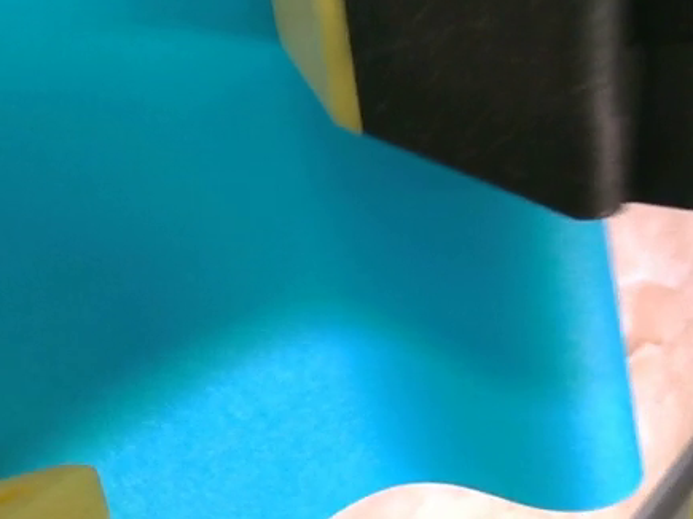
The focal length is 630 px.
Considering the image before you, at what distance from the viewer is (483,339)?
0.153 meters

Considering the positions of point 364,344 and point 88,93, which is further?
point 364,344

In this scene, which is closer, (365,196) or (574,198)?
(574,198)

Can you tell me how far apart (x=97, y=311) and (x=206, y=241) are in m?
0.024

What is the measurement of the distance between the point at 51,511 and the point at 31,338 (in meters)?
0.034

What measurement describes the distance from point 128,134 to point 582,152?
3.24 inches

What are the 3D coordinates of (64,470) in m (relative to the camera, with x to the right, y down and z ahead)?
(-0.039, 0.029, 0.089)

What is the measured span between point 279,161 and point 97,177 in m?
0.036

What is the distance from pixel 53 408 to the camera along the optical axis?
0.360 feet

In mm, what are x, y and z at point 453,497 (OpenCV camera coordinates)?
(30, 67, 173)

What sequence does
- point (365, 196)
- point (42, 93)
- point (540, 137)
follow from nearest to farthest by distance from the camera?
point (540, 137) < point (42, 93) < point (365, 196)

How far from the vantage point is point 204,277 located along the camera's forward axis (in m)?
0.124

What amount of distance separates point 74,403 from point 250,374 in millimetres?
34

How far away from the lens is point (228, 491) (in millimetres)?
131

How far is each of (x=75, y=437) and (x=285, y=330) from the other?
4.5 centimetres

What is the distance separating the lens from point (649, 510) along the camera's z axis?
0.249 m

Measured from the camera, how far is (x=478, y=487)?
6.61 inches

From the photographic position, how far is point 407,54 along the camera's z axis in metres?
0.066

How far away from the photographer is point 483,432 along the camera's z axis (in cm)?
16.1

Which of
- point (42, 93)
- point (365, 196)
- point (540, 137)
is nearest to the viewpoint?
point (540, 137)

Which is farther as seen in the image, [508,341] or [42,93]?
[508,341]

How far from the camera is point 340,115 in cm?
7.4

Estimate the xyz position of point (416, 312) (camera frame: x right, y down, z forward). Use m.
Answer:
(0.017, 0.013, 0.152)
